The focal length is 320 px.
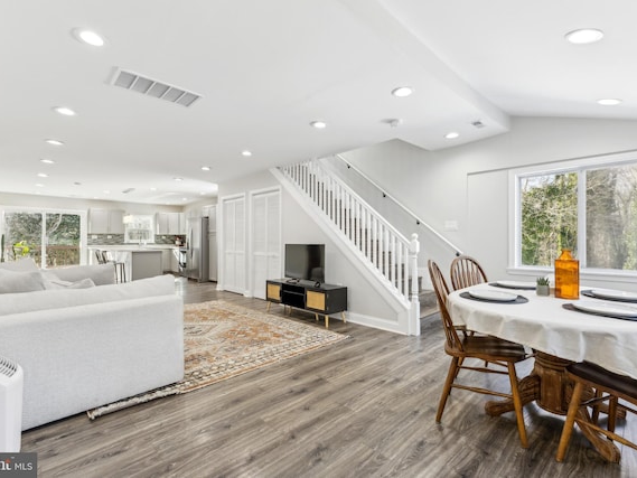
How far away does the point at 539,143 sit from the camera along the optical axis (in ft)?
12.8

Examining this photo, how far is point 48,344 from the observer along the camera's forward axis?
6.52 feet

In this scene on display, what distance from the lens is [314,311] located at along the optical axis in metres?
4.47

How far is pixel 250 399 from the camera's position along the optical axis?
236 centimetres

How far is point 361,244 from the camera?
4778 millimetres

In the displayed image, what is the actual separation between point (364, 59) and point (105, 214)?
10209 millimetres

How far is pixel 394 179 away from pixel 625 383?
451cm

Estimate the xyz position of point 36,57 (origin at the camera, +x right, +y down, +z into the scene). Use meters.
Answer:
(-1.96, -1.26, 2.26)

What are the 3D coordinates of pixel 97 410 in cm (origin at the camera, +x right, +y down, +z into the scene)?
(-146, 114, 215)

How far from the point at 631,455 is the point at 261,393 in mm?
2227

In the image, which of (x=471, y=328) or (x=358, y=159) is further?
(x=358, y=159)

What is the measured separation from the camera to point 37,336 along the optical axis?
6.41ft

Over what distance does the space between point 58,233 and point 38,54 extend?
30.5ft

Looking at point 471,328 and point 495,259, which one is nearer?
point 471,328

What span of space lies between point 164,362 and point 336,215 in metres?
3.20

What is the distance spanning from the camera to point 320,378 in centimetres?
270

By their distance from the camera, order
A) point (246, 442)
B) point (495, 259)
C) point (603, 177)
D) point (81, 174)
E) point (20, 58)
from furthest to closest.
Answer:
1. point (81, 174)
2. point (495, 259)
3. point (603, 177)
4. point (20, 58)
5. point (246, 442)

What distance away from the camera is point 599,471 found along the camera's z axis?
5.31 ft

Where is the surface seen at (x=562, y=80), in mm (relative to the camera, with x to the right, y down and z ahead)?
(2081, -1356, 2771)

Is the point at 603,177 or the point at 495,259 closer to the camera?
the point at 603,177

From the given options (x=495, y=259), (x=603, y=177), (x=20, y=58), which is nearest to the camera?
(x=20, y=58)

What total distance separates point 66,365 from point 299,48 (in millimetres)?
2534

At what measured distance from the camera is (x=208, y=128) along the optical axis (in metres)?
3.77
